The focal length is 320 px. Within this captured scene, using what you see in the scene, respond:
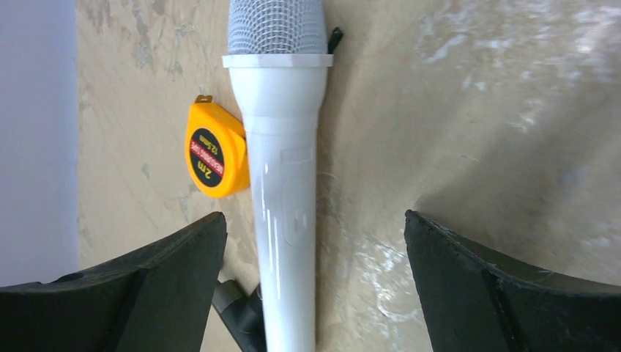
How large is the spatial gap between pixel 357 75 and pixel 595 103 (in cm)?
9.1

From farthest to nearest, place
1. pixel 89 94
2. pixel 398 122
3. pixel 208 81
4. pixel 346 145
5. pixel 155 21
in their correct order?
pixel 89 94 → pixel 155 21 → pixel 208 81 → pixel 346 145 → pixel 398 122

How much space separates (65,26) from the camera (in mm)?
365

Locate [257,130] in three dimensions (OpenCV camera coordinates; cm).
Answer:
(-2.7, -2.3, 14.3)

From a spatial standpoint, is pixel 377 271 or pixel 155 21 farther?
pixel 155 21

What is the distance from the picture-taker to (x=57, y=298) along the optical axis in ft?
0.177

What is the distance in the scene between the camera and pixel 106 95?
339 millimetres

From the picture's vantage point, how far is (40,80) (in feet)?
1.268

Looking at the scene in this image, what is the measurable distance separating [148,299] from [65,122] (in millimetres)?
477

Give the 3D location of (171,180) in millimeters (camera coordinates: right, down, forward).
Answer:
(-132, 0, 289)

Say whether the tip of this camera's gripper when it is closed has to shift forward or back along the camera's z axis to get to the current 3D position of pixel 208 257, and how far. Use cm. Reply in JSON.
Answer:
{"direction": "back", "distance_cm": 2.3}

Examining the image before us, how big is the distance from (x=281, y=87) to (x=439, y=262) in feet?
0.296

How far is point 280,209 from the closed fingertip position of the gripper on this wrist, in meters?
0.022

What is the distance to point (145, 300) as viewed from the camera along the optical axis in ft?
0.264

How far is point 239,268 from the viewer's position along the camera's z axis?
0.251m

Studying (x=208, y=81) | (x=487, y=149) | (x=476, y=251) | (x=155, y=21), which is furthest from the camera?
(x=155, y=21)

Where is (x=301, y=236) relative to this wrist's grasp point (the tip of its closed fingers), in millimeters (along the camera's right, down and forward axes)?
(-6, 3, 19)

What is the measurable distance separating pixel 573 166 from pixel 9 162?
1.933 ft

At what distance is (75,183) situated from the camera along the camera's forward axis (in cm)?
49.0

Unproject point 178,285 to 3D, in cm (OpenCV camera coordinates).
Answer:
(-4.3, 3.3, 9.9)

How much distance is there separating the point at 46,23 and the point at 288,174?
0.398 m

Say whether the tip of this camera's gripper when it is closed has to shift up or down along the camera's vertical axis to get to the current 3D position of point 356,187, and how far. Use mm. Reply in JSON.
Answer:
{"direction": "up", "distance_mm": 22}

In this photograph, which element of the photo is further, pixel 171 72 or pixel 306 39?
pixel 171 72

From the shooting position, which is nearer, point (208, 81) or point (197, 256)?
point (197, 256)

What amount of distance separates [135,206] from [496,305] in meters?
0.372

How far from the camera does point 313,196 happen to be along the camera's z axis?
16.5 cm

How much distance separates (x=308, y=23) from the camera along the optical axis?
13.0 cm
